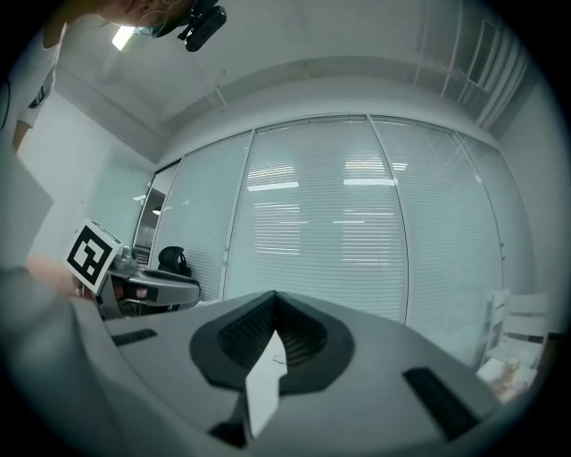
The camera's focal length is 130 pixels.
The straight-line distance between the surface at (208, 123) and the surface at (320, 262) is 235.6 centimetres.
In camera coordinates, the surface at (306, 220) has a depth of 80.2 centimetres.
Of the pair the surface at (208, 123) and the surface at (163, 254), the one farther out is the surface at (208, 123).
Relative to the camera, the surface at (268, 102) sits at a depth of 131.1 centimetres.
